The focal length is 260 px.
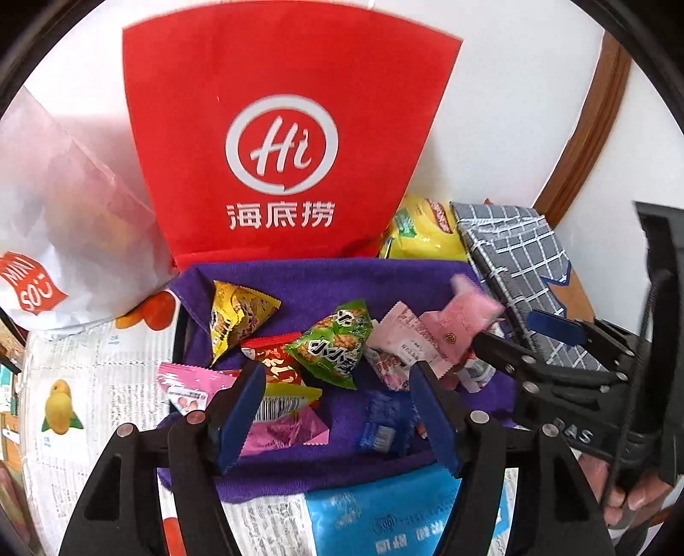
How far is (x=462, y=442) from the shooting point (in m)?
0.066

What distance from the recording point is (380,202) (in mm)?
229

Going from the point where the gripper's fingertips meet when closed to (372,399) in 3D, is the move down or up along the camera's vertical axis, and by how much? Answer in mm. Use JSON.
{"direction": "down", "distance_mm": 50}

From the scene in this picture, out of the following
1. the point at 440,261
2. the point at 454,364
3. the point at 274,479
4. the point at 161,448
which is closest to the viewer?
the point at 161,448

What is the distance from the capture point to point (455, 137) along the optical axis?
31.0 centimetres

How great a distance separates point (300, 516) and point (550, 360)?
311 millimetres

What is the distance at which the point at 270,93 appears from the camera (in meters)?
0.129

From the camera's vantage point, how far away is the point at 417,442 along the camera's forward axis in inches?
8.07

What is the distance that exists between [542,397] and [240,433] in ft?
0.411

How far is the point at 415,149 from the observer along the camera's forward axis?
0.185 m

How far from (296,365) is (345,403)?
0.056 m

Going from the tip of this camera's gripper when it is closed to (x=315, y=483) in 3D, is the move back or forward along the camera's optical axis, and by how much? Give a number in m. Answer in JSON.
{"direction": "forward", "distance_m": 0.020}

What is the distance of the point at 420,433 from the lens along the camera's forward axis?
209mm

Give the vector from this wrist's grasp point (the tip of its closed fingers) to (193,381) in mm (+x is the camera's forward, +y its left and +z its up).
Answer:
(6, 87, -16)

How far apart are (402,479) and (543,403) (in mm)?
111

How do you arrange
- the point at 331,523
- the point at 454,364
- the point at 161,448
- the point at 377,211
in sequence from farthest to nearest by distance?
the point at 377,211 > the point at 454,364 > the point at 331,523 > the point at 161,448

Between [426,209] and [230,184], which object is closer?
[230,184]

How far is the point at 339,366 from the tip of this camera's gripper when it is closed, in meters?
0.083

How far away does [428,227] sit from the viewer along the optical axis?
12.71 inches

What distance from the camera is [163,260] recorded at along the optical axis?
24.6 cm

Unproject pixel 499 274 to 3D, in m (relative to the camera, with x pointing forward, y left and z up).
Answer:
(0.273, -0.196, 0.027)

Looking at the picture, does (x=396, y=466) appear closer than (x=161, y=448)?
No

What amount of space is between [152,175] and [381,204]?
0.201m

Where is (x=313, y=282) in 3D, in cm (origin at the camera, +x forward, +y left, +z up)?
(27.6, 2.5, 1.5)

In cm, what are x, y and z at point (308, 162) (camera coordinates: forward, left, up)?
(18.3, 2.2, 10.4)

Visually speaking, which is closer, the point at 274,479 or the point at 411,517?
the point at 411,517

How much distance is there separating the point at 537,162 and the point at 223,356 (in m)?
0.622
